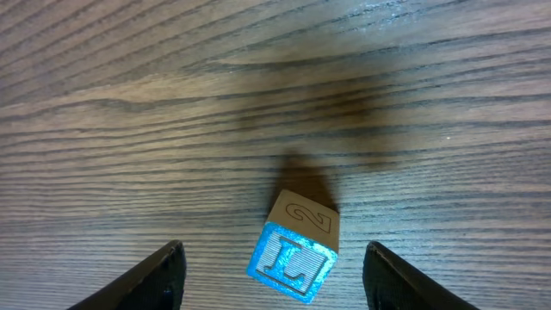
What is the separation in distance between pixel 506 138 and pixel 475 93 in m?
0.021

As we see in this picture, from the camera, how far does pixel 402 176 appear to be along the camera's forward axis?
12.0 centimetres

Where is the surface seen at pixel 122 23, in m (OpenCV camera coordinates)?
(-0.070, -0.061, 0.130)

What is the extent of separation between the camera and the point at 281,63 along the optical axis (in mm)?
118

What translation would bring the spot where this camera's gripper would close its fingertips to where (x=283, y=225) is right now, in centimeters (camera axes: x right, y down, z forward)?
(0.4, -0.7, 1.2)

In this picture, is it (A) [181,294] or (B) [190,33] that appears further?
(B) [190,33]

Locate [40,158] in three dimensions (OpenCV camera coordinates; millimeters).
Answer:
(-140, 3, 167)

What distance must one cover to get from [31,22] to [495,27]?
8.17 inches

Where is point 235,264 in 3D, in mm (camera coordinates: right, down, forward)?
(-21, 62, 155)

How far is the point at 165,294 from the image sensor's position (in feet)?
0.262

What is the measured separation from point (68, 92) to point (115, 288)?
0.130 metres

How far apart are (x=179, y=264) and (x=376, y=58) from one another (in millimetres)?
104

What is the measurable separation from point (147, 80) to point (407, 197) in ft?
0.435

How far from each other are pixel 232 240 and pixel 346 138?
8.1 centimetres

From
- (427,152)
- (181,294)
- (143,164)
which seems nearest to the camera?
(181,294)

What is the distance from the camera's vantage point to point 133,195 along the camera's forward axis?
158mm

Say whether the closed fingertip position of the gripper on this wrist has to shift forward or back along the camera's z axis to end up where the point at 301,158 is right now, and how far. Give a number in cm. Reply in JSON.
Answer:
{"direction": "forward", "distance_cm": 3.3}

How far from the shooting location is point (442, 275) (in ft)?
0.420

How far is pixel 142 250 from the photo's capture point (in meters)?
0.169

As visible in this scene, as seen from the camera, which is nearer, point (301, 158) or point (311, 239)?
point (311, 239)

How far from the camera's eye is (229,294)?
0.162 meters

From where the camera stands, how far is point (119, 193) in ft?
0.525

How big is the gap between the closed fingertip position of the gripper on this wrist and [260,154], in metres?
0.051

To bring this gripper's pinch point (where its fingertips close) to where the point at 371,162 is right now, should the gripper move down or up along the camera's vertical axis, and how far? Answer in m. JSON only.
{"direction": "up", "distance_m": 0.031}

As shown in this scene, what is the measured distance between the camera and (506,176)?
4.32 inches

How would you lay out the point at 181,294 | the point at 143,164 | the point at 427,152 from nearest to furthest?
the point at 181,294 → the point at 427,152 → the point at 143,164
